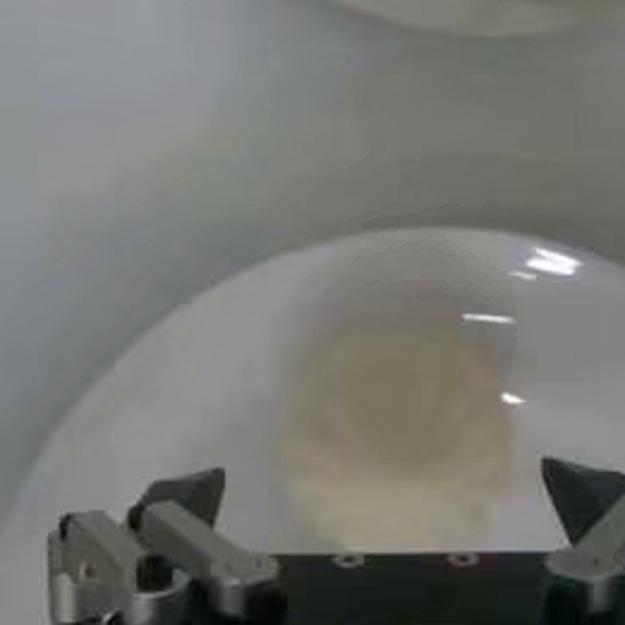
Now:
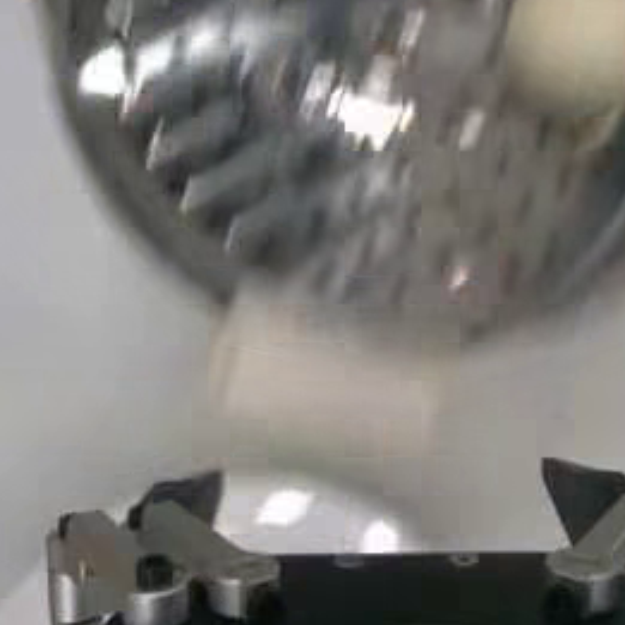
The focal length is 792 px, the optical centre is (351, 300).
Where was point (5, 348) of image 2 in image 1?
[13, 71]
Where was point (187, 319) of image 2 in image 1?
out of view
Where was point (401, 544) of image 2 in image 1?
out of view
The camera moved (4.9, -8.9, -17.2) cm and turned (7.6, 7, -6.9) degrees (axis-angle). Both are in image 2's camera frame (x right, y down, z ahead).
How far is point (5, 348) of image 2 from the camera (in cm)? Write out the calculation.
Match in image 1: (13, 71)
Lens distortion: small
With the camera's turn undone = (13, 71) rotated by (-7.6, -7, 6.9) degrees = (-69, 126)
Shift in y = 126 - 348 = -222 px
Pixels from centre = 126 - 300 = -174 px
Depth = (focal length · move down - pixels from centre · move ahead) / shift = (792 · (-8.9) - (-174) · (-17.2)) / (-222) = (-7048.8 - 2992.8) / (-222) = -10041.6 / (-222) = 45.2 cm
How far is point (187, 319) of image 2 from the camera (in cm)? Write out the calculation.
Match in image 1: out of view, so can't triangulate
Depth ≈ 47.3 cm
